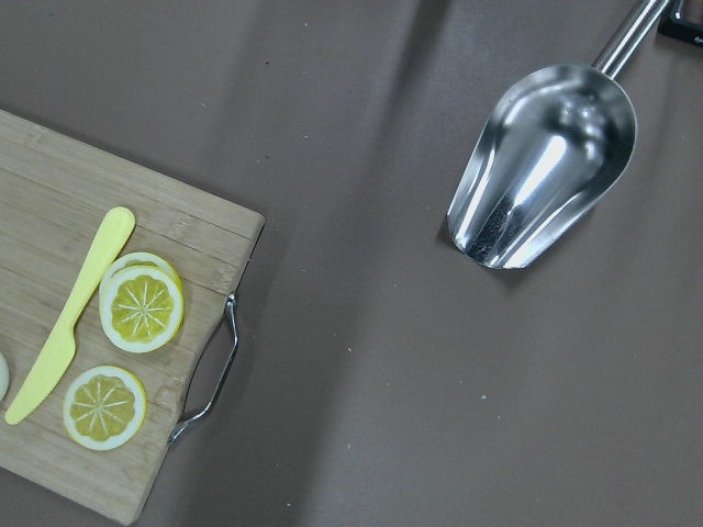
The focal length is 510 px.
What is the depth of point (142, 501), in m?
0.36
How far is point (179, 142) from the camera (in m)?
0.40
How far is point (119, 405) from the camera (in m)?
0.36
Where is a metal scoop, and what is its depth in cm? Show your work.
Location: (545, 166)
Edge pixels: (516, 84), (618, 179)
Apparent size = sqrt((618 - 516)^2 + (179 - 84)^2) = 139 px
Real size: about 9.5 cm
Depth = focal length * real size / apparent size = 510 * 9.5 / 139 = 34.9 cm
